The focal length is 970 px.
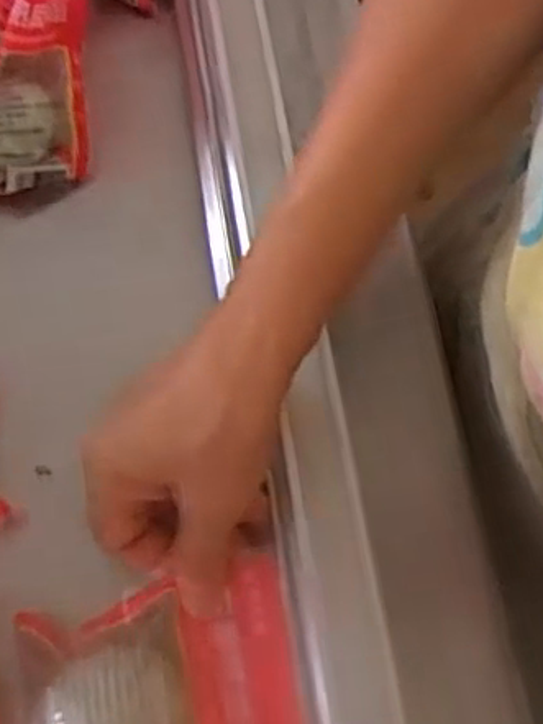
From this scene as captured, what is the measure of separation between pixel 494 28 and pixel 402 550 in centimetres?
31.8

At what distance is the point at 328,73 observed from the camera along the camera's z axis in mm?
511

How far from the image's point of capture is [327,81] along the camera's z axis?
50.9 centimetres

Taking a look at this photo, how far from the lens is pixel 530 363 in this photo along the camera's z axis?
33.4cm

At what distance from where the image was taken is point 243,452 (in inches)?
13.76

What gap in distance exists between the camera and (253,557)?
0.408 meters

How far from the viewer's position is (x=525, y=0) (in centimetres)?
32.1

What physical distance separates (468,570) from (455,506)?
0.035 m

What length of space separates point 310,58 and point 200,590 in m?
0.280

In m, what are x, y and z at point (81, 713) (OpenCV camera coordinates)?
(-0.069, 0.125, 0.370)

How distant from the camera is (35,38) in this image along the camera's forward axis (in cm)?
42.2

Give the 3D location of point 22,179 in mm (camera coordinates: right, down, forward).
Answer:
(-120, -88, 456)

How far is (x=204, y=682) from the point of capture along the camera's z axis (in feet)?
1.288

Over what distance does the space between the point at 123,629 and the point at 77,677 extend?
25 mm

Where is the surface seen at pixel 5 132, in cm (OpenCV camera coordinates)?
(-12.5, -10.8, 44.1)

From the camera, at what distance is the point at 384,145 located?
1.095 feet
